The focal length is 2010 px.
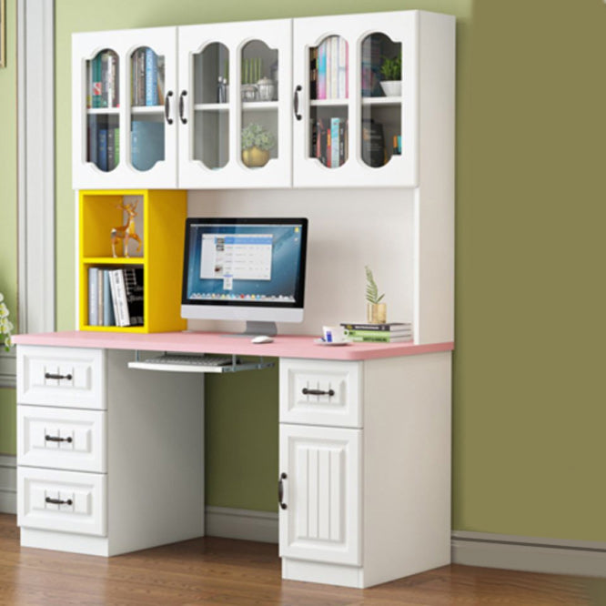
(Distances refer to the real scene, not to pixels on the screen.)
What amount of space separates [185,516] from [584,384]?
1767 millimetres

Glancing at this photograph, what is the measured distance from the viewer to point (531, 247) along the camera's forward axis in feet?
22.7

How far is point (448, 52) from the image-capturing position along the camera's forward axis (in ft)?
22.7

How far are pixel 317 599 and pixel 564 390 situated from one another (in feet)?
3.90

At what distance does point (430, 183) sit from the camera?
6868 millimetres

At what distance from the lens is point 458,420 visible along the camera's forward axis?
7123 mm

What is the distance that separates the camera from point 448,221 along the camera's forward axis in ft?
23.0

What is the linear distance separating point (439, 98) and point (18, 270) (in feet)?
7.75

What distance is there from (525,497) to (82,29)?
2717 mm

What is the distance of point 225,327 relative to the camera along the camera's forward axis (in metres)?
7.81

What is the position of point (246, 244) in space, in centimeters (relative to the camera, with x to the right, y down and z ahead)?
(-21, -21, 736)

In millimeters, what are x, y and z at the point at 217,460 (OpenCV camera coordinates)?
(-337, 619, 7876)

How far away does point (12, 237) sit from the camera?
8.50 metres

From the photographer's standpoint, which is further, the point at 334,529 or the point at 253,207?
the point at 253,207

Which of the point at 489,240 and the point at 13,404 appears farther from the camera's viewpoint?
the point at 13,404

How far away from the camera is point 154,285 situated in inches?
299

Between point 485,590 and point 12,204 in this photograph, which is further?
point 12,204

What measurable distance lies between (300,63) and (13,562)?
202 centimetres

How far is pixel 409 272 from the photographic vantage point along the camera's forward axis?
23.5 ft

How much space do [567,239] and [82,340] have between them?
173 centimetres

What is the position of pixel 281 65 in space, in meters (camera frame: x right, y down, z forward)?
(-0.07, -0.83, 7.02)
